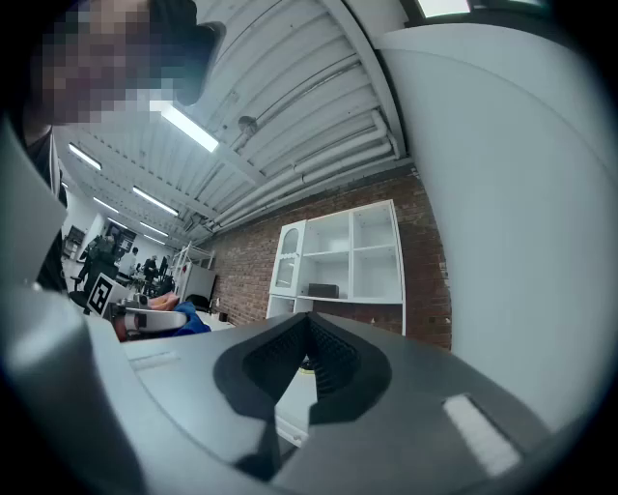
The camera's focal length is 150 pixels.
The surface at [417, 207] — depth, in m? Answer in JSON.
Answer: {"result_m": 1.06}
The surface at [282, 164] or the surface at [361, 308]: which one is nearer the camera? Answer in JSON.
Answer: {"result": "surface at [361, 308]"}
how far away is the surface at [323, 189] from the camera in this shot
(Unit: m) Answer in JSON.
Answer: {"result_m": 1.87}
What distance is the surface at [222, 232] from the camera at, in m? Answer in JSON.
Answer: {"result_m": 3.61}
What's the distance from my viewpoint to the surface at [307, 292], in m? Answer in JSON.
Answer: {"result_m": 1.13}
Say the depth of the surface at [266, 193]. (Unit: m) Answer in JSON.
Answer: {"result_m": 2.13}
